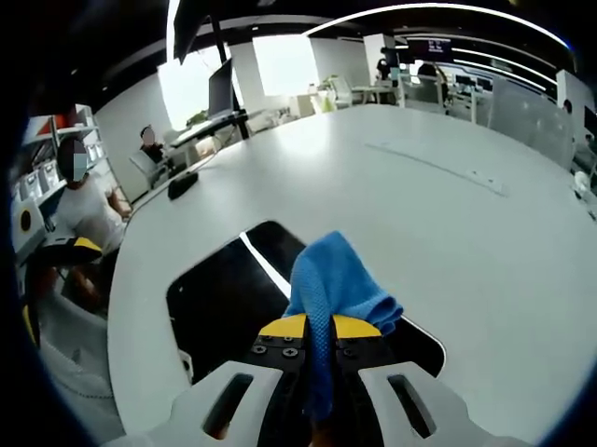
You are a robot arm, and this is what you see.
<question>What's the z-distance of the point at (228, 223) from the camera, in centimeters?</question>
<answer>24.8 centimeters</answer>
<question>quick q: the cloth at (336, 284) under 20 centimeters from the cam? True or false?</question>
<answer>True</answer>
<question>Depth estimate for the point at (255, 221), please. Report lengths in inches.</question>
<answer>9.4 inches</answer>
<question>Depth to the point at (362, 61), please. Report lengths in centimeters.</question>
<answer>430.0 centimeters</answer>
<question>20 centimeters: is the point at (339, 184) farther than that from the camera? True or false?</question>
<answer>True</answer>
